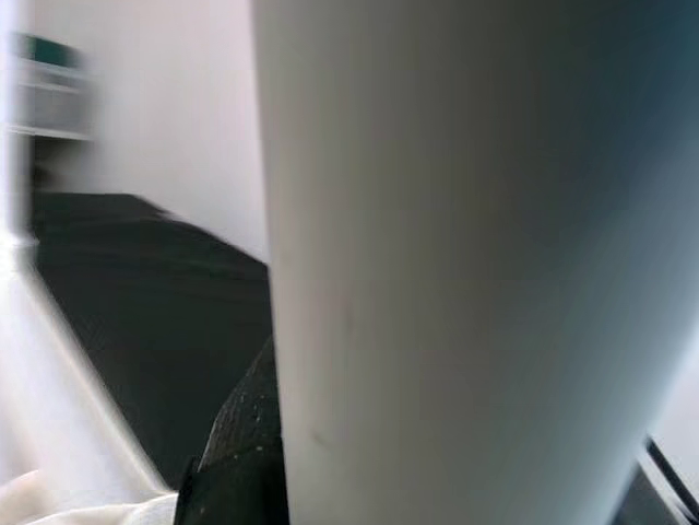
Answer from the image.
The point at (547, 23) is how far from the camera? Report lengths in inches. 1.7 inches
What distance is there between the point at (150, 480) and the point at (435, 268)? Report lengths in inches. 13.8 inches
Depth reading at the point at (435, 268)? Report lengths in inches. 1.9 inches
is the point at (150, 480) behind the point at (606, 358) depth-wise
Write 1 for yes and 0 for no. 1
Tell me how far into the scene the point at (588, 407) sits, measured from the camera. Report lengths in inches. 2.9 inches
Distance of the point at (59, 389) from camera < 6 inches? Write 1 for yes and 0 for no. 0
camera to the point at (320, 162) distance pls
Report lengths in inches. 1.9 inches
